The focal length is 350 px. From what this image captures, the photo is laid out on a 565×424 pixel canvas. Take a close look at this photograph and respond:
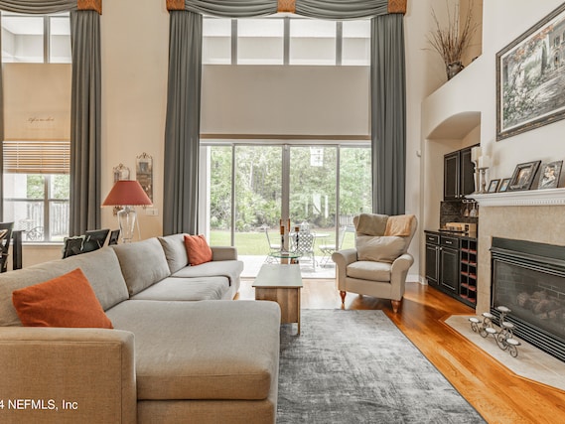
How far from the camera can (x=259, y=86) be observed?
5.50 meters

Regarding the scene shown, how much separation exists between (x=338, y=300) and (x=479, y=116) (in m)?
2.96

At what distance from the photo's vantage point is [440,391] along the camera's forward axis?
2156mm

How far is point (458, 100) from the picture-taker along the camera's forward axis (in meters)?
4.34

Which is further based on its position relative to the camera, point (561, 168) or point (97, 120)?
point (97, 120)

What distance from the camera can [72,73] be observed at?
5.42 meters

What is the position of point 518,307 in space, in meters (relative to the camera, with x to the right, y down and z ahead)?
(2.17, 0.88, 3.16)

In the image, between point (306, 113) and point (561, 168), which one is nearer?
point (561, 168)

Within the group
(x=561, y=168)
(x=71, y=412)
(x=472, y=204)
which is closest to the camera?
(x=71, y=412)

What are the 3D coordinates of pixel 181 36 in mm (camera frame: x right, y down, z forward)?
(-1583, -2747, 5414)

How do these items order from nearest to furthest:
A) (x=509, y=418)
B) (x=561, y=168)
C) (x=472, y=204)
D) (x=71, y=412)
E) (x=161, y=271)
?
1. (x=71, y=412)
2. (x=509, y=418)
3. (x=561, y=168)
4. (x=161, y=271)
5. (x=472, y=204)

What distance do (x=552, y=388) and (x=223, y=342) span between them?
213 centimetres

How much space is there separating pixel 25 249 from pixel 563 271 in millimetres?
6860

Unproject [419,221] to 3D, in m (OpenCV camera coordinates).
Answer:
(2.15, 0.16, 5.41)

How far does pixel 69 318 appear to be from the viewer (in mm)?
1616

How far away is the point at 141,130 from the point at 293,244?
9.99 feet

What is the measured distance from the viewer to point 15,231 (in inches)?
185

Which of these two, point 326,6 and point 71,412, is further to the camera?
point 326,6

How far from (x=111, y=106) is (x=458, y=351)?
18.7ft

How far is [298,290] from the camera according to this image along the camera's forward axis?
302 centimetres

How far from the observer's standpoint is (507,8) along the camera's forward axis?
3378 mm

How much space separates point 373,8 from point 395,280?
4.23m

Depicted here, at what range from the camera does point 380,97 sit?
534 centimetres
